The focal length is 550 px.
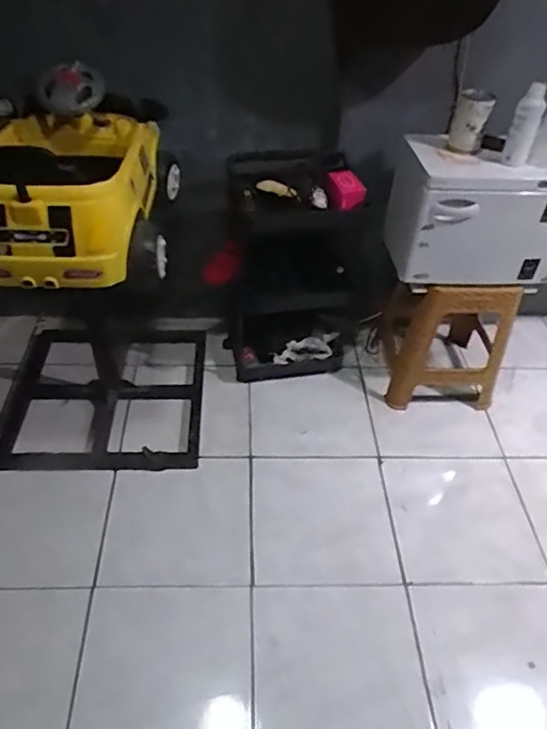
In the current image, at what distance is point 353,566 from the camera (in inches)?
57.17

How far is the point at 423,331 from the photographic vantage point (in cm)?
170.4

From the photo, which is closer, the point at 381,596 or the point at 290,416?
the point at 381,596

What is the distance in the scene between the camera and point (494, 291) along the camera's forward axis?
165.6cm

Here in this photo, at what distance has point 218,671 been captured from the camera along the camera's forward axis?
1267 mm

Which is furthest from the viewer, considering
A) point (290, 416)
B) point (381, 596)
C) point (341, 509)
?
point (290, 416)

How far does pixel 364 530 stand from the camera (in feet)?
4.984

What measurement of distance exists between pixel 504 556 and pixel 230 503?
0.760 m

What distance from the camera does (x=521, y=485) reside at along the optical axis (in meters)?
1.676

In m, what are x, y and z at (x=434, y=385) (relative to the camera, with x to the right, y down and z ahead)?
(0.532, 0.070, 1.847)

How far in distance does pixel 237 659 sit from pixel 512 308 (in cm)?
123.0

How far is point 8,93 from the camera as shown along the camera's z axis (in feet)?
4.897

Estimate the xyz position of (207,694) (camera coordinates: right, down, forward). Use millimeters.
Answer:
(-148, 736, 1234)

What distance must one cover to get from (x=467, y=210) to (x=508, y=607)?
3.365ft

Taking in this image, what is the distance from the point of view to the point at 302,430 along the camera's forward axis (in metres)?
1.772

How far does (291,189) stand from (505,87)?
2.288 ft

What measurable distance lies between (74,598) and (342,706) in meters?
0.690

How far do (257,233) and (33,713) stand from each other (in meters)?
1.248

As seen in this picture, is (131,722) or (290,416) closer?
(131,722)

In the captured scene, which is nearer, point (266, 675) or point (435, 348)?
point (266, 675)

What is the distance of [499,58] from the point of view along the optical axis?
1557 mm

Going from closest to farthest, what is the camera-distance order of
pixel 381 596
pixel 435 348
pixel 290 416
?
pixel 381 596 < pixel 290 416 < pixel 435 348

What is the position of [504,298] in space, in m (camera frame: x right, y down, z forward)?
(0.688, -0.196, 1.664)
